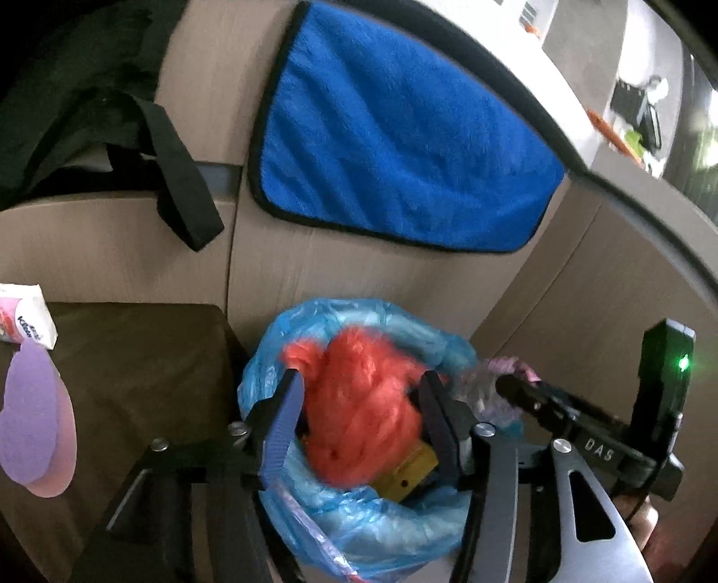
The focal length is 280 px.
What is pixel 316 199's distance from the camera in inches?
7.53

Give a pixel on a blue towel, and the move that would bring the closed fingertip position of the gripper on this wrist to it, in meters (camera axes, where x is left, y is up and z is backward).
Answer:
(404, 134), offset (-0.033, 0.158, -0.044)

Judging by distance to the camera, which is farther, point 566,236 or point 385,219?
point 566,236

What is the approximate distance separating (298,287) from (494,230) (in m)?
0.227

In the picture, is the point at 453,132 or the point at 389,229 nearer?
the point at 453,132

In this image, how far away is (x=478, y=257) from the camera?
32.6 cm

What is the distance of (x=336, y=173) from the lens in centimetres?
18.0

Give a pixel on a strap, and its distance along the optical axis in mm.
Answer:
(180, 179), 127 mm

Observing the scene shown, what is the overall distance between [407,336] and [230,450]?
0.239 meters

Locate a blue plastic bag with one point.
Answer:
[359,534]

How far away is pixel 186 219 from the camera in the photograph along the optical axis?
0.141 m

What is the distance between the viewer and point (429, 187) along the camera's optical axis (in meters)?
0.215

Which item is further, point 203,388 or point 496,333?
point 496,333

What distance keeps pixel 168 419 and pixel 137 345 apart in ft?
0.231

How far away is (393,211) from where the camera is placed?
21.9cm

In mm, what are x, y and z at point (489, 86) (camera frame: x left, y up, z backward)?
(-120, 200, -175)

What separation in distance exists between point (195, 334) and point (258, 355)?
0.070m

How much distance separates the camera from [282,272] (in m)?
0.236

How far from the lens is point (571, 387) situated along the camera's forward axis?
30.5 cm

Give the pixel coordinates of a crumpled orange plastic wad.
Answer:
(359, 413)

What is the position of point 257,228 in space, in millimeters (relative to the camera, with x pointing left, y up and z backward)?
(80, 58, -198)

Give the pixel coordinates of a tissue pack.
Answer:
[27,319]
